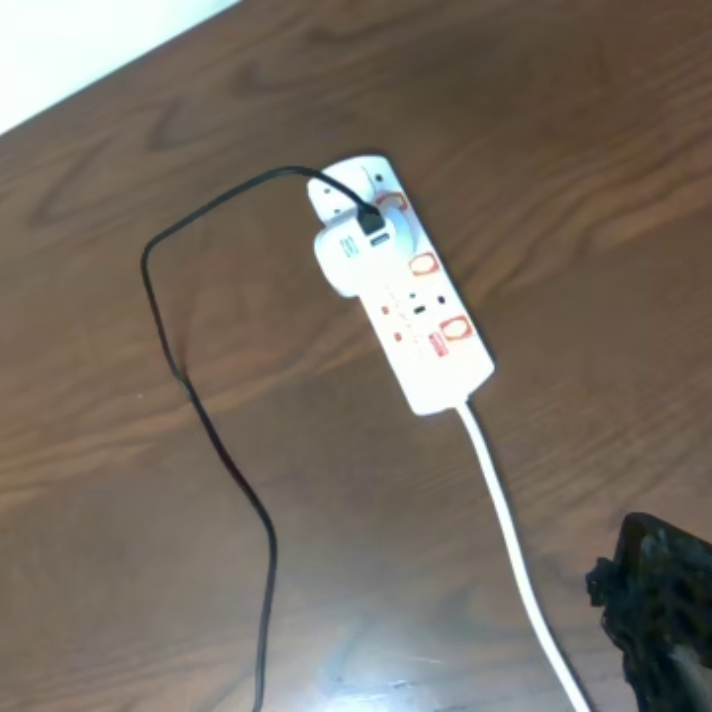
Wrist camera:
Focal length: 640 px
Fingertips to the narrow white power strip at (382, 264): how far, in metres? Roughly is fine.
0.38 m.

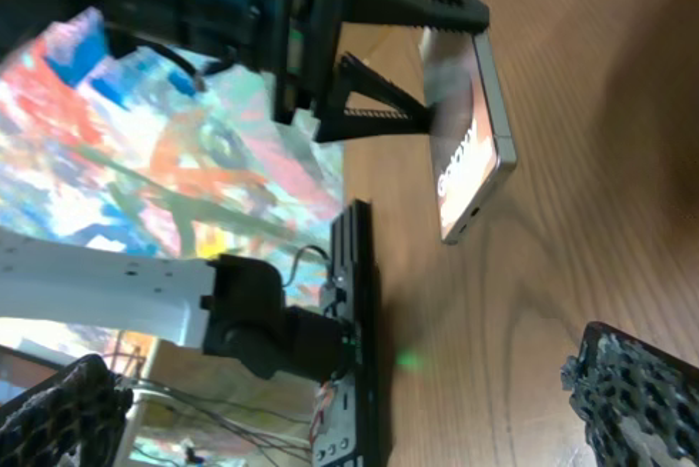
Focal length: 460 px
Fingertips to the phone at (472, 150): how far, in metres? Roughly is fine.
0.14 m.

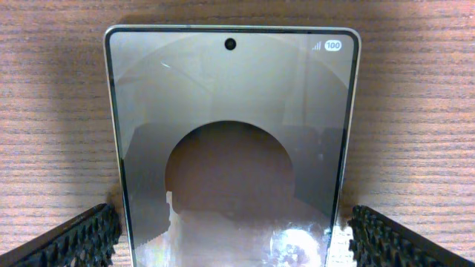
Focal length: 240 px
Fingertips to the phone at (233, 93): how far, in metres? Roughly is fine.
0.05 m.

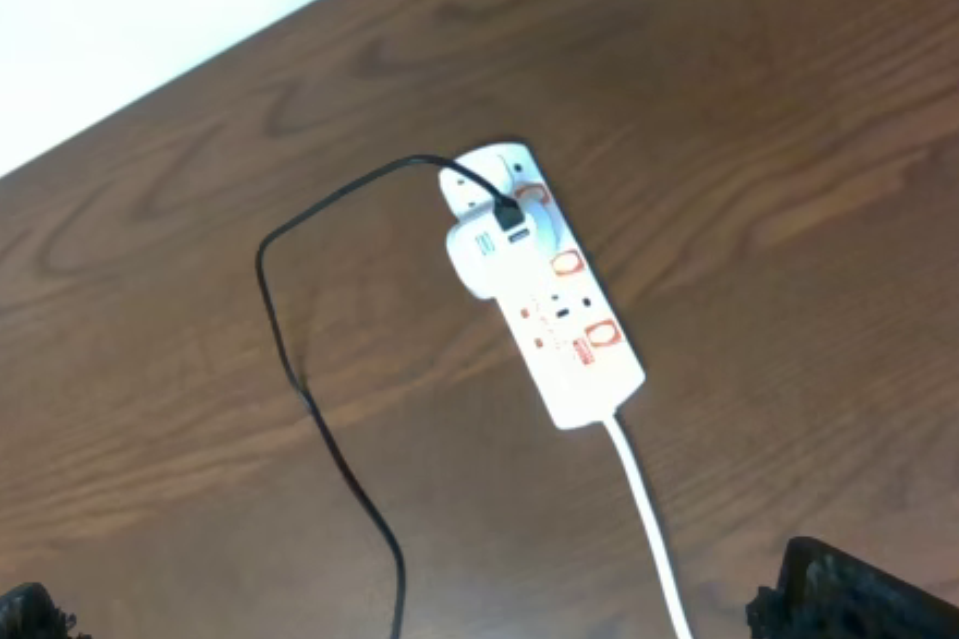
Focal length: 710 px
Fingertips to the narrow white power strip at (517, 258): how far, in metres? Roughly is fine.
0.38 m.

